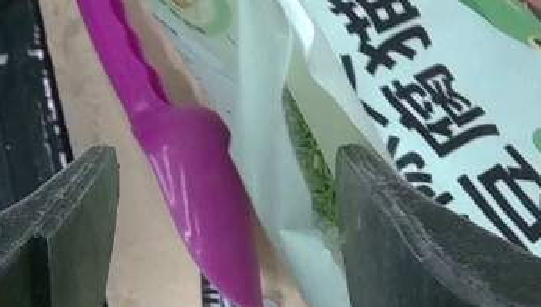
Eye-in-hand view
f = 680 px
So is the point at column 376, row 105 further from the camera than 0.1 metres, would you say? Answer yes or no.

yes

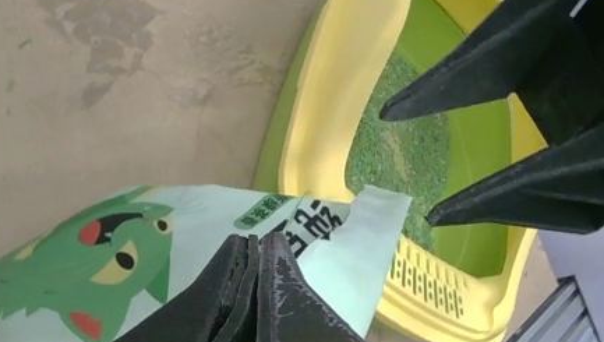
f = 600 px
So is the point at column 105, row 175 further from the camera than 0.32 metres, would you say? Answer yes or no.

yes

